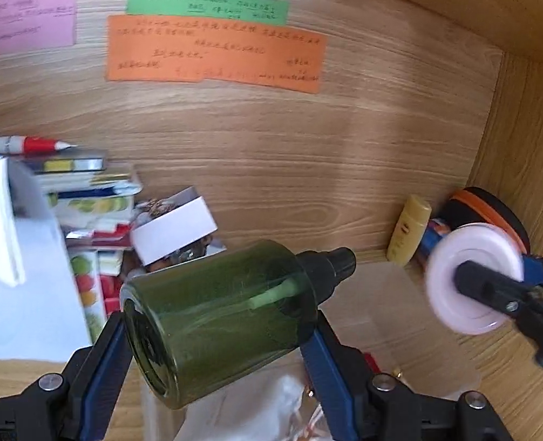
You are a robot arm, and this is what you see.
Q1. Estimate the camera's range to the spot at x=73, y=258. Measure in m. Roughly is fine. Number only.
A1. 0.21

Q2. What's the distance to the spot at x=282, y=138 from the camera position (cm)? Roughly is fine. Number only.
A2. 35

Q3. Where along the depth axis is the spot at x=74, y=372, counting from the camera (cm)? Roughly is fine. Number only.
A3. 7

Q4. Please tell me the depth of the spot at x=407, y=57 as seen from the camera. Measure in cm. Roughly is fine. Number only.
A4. 34

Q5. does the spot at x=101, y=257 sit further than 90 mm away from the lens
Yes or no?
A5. yes

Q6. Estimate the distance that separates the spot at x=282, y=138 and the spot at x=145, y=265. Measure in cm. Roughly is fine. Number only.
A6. 19

